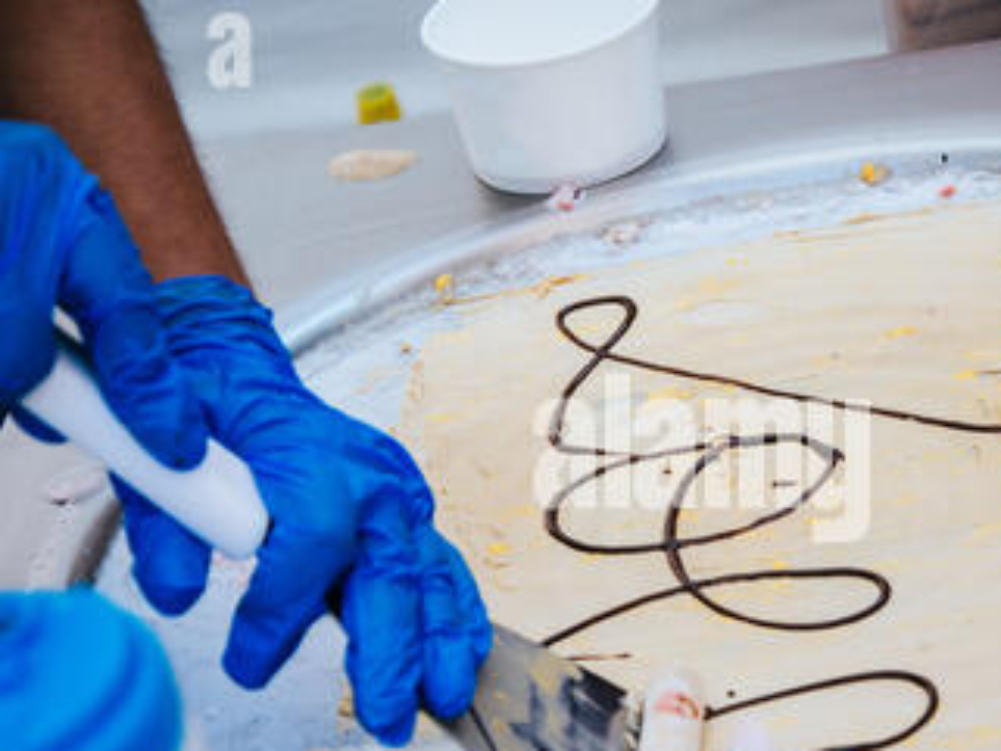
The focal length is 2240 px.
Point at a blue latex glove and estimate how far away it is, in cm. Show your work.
Location: (313, 525)
Opposite edges: (157, 288), (450, 718)
Size in pixels = √((450 - 157)² + (718 - 288)²) = 520 px
Physical size ≈ 17.0 cm
Distance from the camera = focal length × physical size / size in pixels = 2240 × 17.0 / 520 = 73.2 cm
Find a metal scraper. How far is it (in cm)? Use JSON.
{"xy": [516, 680], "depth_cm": 74.2}
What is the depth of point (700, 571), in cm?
83.0
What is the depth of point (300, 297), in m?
1.029
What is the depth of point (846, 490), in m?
0.849
